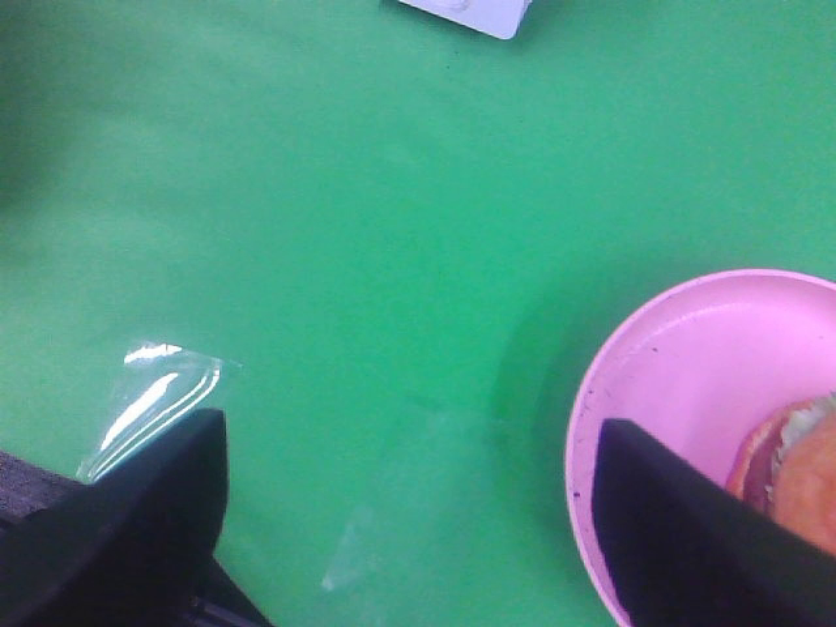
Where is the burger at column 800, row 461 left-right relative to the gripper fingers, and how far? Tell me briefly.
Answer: Roughly 160 mm right for the burger at column 800, row 461.
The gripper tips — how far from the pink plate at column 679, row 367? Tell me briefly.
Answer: Around 271 mm to the pink plate at column 679, row 367.
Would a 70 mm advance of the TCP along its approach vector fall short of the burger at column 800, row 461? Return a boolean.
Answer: true
